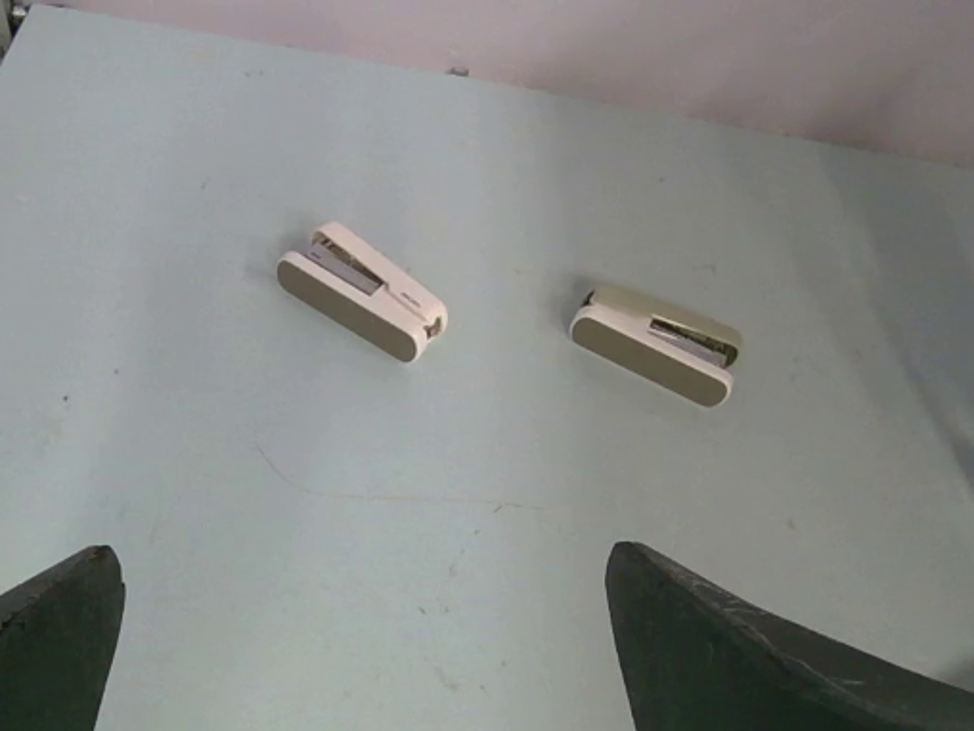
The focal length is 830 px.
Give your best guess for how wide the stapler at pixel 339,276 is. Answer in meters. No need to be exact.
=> roughly 0.05 m
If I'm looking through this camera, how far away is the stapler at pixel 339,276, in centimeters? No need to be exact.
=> roughly 50 cm
